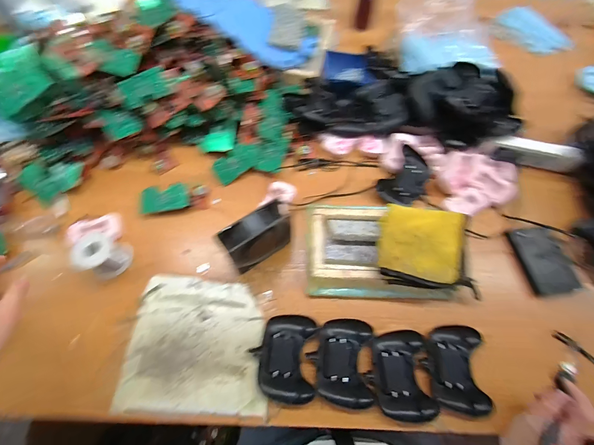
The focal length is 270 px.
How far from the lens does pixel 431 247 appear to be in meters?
0.46

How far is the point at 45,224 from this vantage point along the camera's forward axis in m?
0.53

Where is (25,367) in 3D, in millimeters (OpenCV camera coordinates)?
(-401, 215, 400)

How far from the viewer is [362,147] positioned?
0.62m

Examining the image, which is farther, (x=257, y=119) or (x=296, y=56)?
(x=296, y=56)

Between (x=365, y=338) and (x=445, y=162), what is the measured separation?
0.42 m

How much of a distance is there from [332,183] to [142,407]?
51.1 cm

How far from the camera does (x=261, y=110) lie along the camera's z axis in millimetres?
606

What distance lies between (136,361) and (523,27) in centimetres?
136.0

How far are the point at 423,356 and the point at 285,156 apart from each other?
447 mm

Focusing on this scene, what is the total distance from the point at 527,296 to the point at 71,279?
82.9cm

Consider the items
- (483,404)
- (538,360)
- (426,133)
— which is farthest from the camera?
(426,133)

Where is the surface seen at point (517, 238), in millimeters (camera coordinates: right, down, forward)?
(420, 31, 514)

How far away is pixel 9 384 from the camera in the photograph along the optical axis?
0.38 meters

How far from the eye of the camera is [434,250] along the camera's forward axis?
0.46 meters

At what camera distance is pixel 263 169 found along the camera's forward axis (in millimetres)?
573

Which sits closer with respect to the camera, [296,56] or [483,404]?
[483,404]

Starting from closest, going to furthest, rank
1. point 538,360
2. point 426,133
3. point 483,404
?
point 483,404 < point 538,360 < point 426,133

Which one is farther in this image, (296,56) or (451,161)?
(296,56)

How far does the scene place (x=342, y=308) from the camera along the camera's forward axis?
1.522 feet

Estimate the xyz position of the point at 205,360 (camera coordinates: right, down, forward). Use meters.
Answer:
(-0.147, 0.221, 0.433)

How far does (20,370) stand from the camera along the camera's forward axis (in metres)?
0.39

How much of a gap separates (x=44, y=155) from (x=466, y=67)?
0.92 m
